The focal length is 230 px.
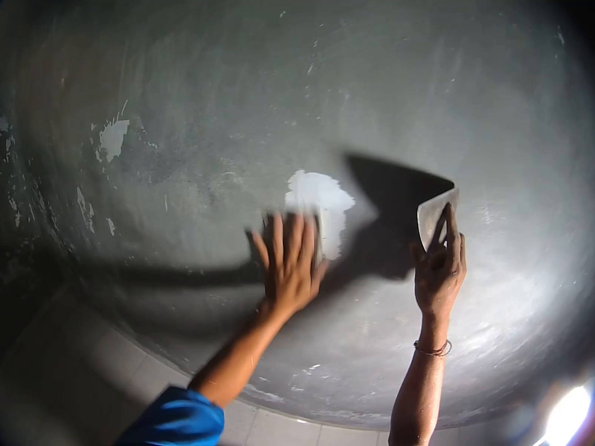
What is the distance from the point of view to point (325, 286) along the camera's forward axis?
0.39 meters

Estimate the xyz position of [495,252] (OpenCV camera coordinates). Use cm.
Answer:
(34.1, 4.6, 27.9)

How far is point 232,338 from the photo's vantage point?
325mm

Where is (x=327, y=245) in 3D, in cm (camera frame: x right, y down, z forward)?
(4.5, 3.3, 34.4)

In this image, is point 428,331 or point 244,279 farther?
point 244,279

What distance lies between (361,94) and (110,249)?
2.526 ft

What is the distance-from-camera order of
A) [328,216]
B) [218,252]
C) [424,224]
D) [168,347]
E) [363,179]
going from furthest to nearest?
[168,347] > [218,252] > [328,216] > [363,179] > [424,224]

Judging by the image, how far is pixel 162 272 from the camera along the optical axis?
1.667 ft

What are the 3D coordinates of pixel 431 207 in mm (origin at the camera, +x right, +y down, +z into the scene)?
(152, -18, 229)

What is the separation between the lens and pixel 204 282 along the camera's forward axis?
471 millimetres

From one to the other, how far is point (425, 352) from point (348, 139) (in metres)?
0.30

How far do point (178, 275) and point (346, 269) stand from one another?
0.39 m

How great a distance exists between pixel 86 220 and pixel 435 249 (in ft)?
2.99

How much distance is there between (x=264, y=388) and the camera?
76.9 centimetres

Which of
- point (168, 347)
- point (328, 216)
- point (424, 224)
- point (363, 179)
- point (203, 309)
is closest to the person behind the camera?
point (424, 224)

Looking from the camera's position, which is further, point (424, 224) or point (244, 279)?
point (244, 279)

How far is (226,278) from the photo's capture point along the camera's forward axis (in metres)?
0.44

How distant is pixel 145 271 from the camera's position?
0.53 metres

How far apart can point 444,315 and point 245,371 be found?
311 millimetres

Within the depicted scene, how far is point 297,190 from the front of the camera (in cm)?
31.2

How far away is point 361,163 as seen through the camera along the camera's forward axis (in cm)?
27.5

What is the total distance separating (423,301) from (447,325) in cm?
6.0
